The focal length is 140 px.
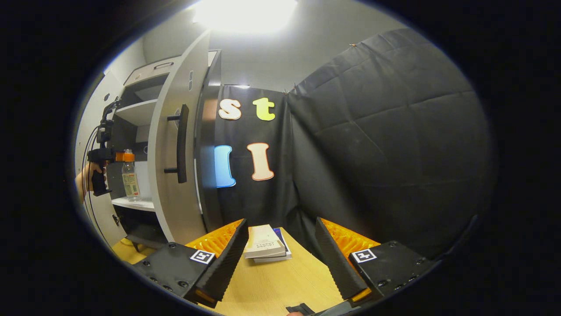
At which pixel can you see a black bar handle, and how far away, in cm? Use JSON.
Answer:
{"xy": [182, 144], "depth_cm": 18.4}

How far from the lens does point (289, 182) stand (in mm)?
1105

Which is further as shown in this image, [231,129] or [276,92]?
[276,92]

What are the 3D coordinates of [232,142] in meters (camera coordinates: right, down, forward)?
(-0.349, -0.156, 0.964)

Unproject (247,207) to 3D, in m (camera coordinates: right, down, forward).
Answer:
(-0.232, 0.373, 0.923)

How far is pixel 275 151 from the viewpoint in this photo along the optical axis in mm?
1119

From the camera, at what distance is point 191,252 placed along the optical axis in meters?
0.06

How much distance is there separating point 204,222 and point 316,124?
91.8 centimetres

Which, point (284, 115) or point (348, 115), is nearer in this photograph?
point (348, 115)

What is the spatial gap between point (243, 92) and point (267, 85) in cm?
31.7

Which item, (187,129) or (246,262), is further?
(246,262)

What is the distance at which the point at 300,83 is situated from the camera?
1090mm

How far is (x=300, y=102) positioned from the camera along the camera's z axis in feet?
3.59

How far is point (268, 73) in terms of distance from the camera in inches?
48.63

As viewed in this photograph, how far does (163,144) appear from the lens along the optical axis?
167 millimetres

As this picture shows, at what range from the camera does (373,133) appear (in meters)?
0.56

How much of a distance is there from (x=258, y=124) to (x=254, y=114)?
11.9 centimetres

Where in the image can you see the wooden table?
[271,285]

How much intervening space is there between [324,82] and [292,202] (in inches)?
42.21
